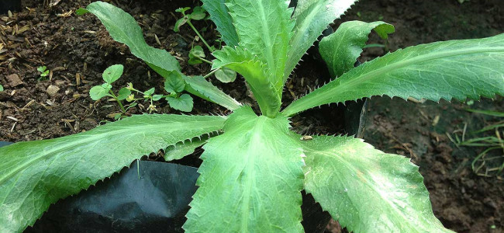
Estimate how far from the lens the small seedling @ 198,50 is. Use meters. 0.508 m
